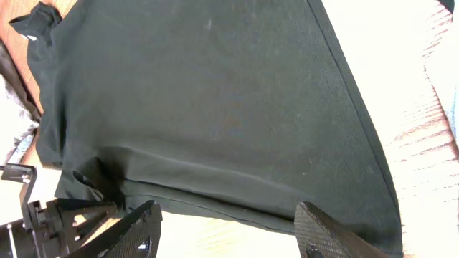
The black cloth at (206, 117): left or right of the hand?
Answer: Left.
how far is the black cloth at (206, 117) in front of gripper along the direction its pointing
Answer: 7.8 inches.
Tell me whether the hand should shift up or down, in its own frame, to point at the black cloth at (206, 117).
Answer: Down.
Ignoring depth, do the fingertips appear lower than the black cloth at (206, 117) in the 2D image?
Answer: Yes.
